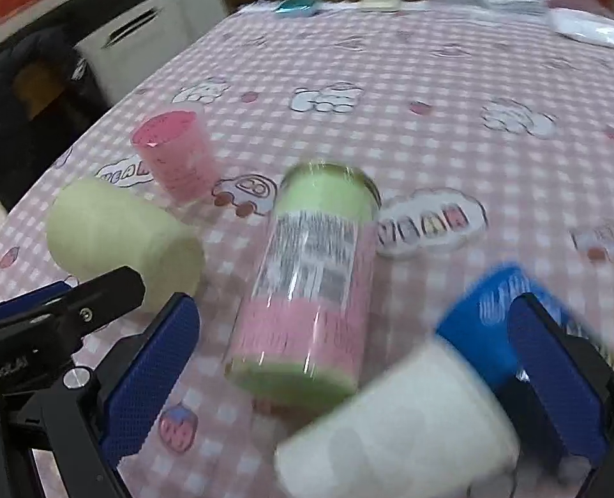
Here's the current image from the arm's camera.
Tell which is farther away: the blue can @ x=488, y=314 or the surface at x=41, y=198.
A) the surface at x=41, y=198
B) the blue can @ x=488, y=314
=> A
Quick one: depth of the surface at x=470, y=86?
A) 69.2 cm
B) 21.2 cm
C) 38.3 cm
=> C
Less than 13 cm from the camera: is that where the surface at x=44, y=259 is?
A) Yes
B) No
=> B
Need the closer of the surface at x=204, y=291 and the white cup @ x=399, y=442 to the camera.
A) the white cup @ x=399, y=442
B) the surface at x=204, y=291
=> A
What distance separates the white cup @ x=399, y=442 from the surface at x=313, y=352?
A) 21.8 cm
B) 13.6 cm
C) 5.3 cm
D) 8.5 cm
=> C
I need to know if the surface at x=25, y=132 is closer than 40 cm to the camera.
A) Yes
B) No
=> B
